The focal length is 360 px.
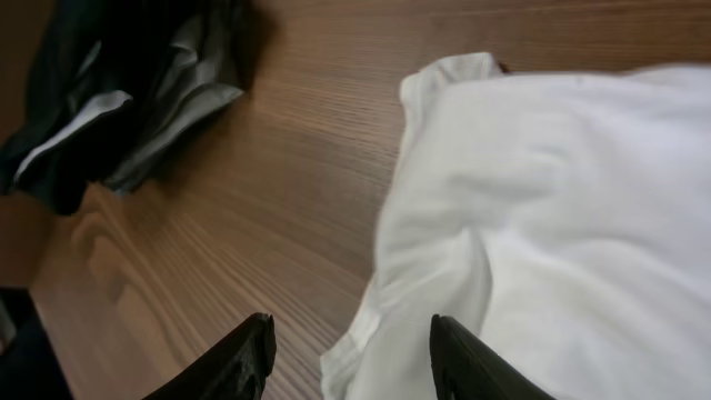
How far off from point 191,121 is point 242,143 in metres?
0.07

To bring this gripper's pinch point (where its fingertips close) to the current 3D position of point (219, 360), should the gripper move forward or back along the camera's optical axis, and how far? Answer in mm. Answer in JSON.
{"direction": "back", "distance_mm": 30}

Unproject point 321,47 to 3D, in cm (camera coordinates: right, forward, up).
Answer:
(-2.5, 30.1, 12.7)

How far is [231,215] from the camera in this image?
0.33 metres

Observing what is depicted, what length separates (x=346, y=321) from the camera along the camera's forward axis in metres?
0.24

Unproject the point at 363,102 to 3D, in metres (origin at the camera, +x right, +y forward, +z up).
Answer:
(0.009, 0.263, 0.070)

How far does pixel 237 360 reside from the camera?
0.07 m

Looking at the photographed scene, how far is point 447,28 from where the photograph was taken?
23.4cm

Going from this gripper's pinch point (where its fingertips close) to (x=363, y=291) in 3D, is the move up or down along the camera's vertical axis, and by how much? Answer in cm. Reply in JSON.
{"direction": "down", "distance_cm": 2.5}

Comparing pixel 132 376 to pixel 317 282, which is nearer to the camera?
pixel 317 282

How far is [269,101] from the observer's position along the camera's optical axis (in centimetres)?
32.9

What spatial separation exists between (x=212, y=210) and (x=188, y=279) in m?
0.07

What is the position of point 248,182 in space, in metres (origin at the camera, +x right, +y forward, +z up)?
(-0.093, 0.325, 0.015)

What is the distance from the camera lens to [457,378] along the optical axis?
74mm

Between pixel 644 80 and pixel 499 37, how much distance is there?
0.08 meters

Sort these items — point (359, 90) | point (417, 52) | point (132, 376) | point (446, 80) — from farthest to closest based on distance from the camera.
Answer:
point (132, 376) > point (359, 90) > point (417, 52) > point (446, 80)

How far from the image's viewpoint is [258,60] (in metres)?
0.35

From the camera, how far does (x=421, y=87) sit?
0.22m

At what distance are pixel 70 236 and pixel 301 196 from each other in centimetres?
49.9

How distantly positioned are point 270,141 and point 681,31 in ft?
0.89

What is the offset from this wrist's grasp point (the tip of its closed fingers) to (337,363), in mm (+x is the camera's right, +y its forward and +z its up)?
(-9, 132, -69)

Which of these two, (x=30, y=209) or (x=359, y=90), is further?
(x=30, y=209)

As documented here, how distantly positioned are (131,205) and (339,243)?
342mm

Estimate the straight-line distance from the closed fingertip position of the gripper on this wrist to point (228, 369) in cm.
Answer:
3.8

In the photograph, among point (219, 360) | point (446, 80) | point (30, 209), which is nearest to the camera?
point (219, 360)

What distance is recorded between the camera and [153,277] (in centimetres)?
39.3

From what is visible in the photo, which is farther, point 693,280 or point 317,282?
point 317,282
